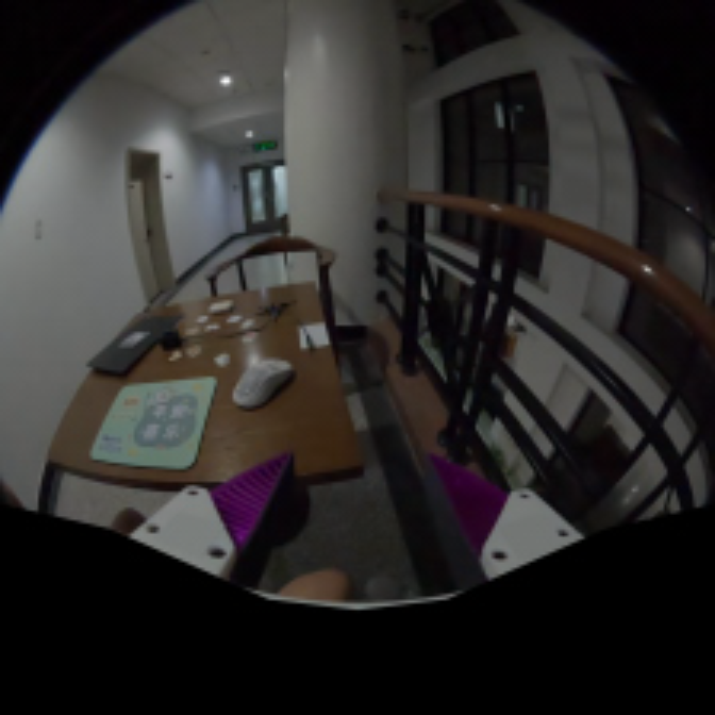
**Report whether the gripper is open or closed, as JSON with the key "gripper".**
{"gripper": "open"}

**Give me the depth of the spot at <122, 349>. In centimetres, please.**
57.0 cm

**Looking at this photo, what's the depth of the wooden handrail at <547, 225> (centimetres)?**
34.9 cm

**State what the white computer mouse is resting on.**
The white computer mouse is on the wooden table.

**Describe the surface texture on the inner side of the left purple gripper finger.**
Parallel ridges

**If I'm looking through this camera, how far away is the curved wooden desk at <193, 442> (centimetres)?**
35.8 cm

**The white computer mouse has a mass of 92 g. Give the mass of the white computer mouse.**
92 g

